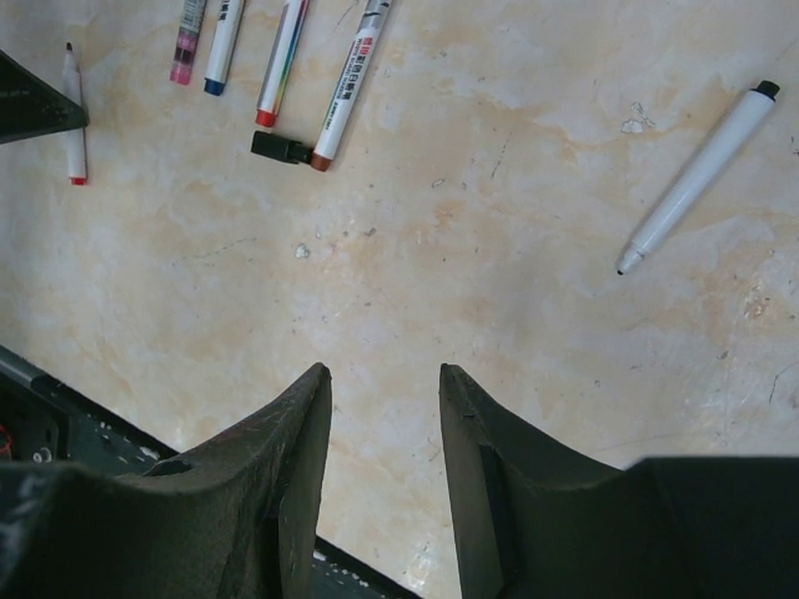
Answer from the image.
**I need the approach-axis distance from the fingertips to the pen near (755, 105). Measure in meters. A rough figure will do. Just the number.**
0.09

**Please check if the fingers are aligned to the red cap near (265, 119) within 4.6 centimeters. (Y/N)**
N.

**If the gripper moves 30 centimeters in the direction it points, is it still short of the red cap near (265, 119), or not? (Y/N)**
N.

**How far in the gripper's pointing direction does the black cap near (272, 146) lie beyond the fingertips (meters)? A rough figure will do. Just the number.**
0.14

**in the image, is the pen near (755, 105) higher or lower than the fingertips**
Higher.

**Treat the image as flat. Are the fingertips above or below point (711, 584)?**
Above.

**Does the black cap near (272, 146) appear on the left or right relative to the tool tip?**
left

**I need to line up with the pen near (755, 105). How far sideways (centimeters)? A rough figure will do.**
right 13

